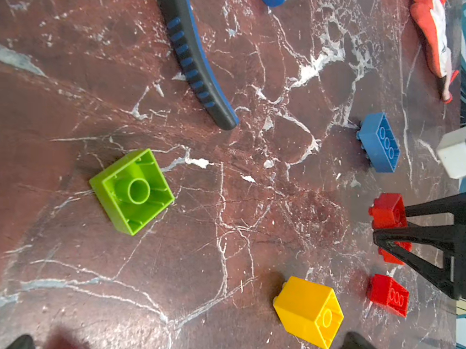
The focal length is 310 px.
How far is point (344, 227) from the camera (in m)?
0.343
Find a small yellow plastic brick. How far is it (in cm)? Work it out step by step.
Location: (306, 303)
Edge pixels: (296, 336), (320, 285)
Size in the image = √((320 - 296)² + (336 - 285)²) = 56 px
Actual size ≈ 4.4 cm
Depth = focal length · actual size / size in the image = 310 · 4.4 / 56 = 24.4 cm
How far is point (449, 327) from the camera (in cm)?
59.2
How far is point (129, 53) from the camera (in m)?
0.185
